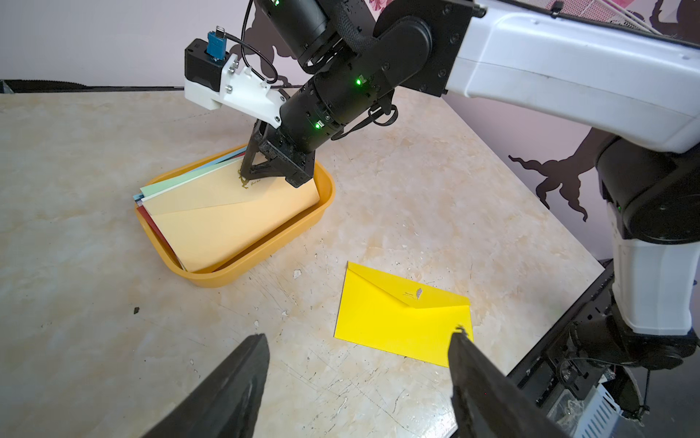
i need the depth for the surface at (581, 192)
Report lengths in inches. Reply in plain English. Somewhere near 25.1 in.
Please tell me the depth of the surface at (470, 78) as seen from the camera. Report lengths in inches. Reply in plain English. About 7.7 in from the camera.
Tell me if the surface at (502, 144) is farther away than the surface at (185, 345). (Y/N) Y
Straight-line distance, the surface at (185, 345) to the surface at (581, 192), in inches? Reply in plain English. It's about 35.0 in.
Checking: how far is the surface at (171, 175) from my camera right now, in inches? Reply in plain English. It's roughly 12.9 in from the lens.
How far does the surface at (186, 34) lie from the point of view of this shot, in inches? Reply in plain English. Close to 19.4 in.
